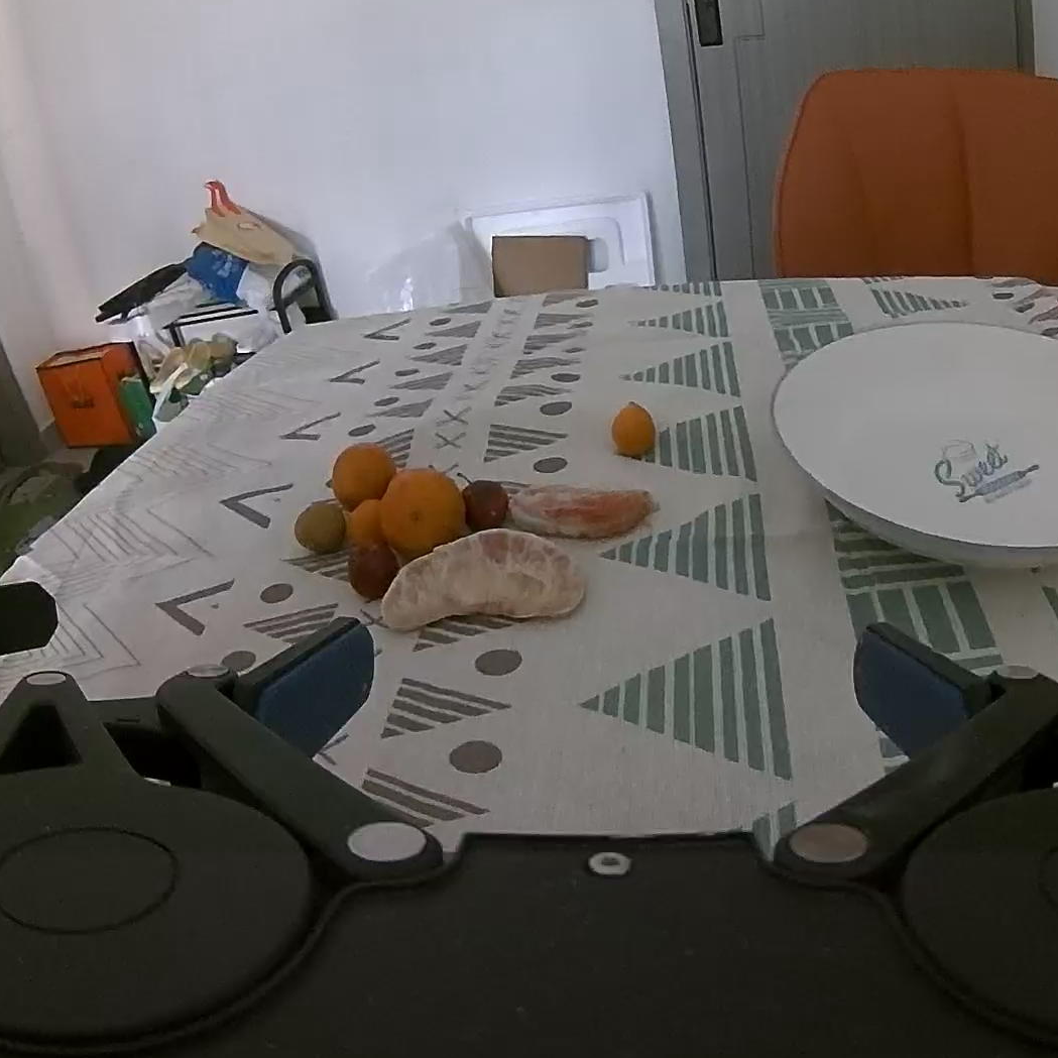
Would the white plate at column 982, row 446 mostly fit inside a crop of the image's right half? Yes
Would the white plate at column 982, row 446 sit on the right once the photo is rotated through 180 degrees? No
